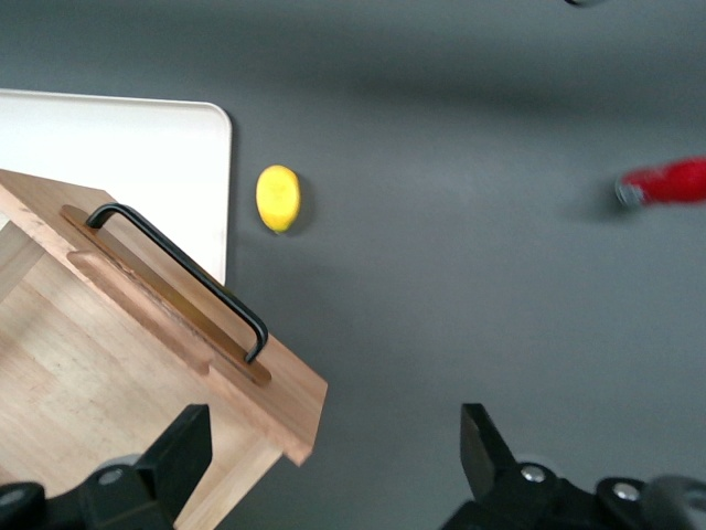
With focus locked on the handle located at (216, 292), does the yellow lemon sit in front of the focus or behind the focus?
behind the focus

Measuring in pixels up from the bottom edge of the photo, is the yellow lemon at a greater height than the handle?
yes

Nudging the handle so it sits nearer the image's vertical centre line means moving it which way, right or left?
right

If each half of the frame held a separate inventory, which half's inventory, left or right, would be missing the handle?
right

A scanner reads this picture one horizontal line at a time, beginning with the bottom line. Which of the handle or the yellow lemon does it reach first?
the handle

